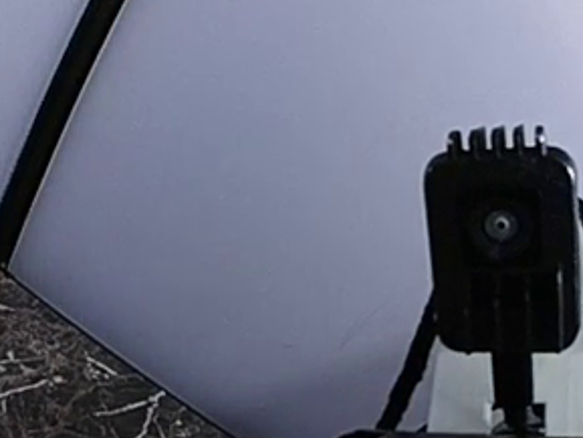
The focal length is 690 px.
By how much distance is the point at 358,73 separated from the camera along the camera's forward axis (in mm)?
742

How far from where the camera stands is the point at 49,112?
2.769ft

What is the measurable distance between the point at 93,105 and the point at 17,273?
0.26 meters

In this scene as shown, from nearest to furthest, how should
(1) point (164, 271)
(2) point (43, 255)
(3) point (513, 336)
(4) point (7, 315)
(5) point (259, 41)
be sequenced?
(3) point (513, 336) < (4) point (7, 315) < (5) point (259, 41) < (1) point (164, 271) < (2) point (43, 255)

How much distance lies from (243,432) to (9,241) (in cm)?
40.4

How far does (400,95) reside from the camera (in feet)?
2.40

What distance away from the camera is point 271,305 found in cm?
79.1

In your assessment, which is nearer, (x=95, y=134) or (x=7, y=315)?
(x=7, y=315)

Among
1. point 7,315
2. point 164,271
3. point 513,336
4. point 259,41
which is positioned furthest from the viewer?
point 164,271

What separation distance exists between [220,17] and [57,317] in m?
0.40

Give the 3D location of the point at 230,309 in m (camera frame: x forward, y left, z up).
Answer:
(0.808, 0.071, -0.106)

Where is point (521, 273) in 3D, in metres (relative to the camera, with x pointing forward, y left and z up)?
(0.163, -0.056, -0.013)

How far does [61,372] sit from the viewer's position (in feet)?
2.24

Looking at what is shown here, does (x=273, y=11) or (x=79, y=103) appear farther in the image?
(x=79, y=103)

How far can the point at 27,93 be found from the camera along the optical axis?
2.638 ft

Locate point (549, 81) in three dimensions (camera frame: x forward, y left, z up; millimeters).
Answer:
(680, -266, 147)

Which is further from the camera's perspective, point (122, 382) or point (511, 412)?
point (122, 382)

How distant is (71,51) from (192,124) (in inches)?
7.43

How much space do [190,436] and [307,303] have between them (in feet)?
0.65

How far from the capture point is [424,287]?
73.6cm

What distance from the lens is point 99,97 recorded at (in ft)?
2.78

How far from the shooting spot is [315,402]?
781 mm

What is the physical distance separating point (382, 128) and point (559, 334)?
59.0 centimetres
